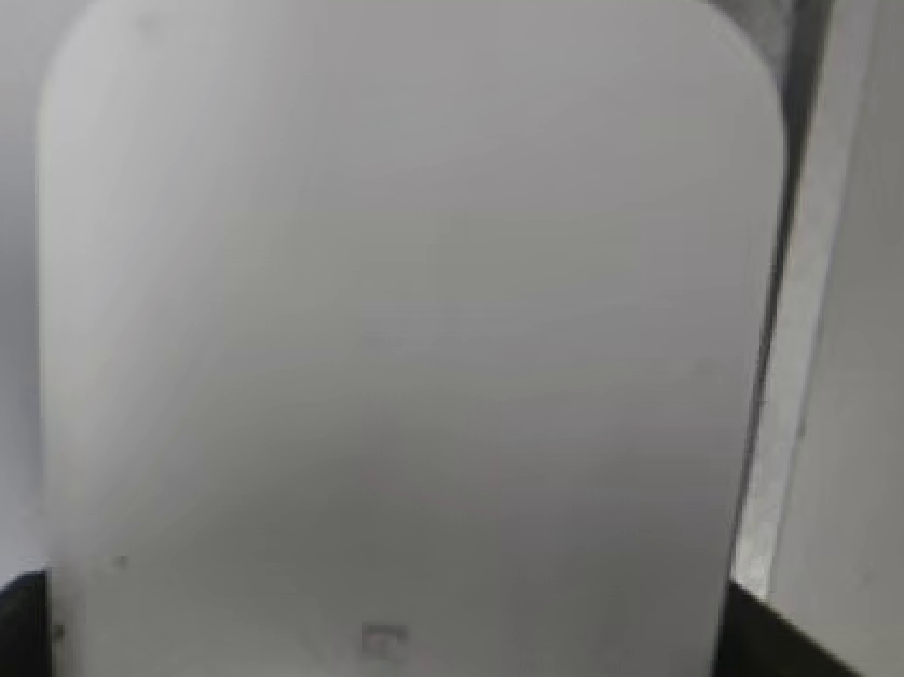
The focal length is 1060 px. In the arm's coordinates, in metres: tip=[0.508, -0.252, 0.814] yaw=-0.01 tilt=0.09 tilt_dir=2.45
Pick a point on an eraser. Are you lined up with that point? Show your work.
Eraser: pixel (395, 477)
Spot straight below the gripper: (357, 635)
Gap right in the image: about 0.004 m
Gap up in the image: about 0.028 m
Image right, in the arm's axes = (cos(yaw), sin(yaw)) = (cos(-0.01), sin(-0.01)) = (1.000, -0.010)
Image up, in the arm's axes = (-sin(yaw), cos(yaw)) = (0.010, 1.000)
Move = gap right * image right + gap up * image up = 0.004 * (1.000, -0.010) + 0.028 * (0.010, 1.000) = (0.004, 0.028) m
Goal = tip + move = (0.508, -0.252) + (0.004, 0.028) = (0.512, -0.224) m
Length of the move = sqrt(0.004^2 + 0.028^2) = 0.028 m
Lined up (within 0.02 m)? 0.028 >= 0.02, so no
